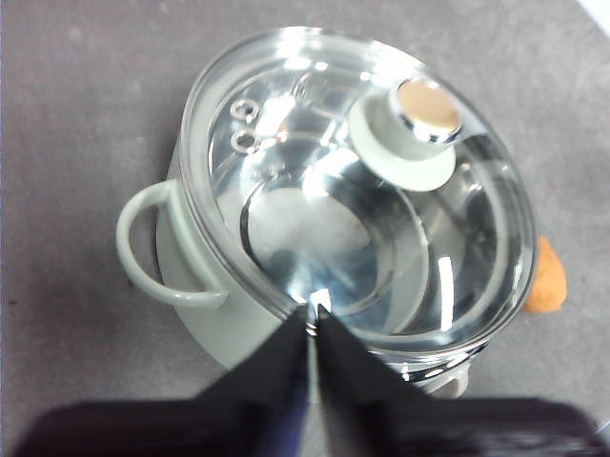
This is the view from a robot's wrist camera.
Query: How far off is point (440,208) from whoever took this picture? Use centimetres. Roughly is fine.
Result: 36 cm
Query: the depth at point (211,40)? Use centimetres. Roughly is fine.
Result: 48 cm
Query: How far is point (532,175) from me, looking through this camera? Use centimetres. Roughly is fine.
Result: 57 cm
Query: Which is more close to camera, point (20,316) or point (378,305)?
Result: point (20,316)
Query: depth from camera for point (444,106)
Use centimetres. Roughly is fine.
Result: 23 cm
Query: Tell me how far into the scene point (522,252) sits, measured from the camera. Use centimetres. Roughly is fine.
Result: 29 cm
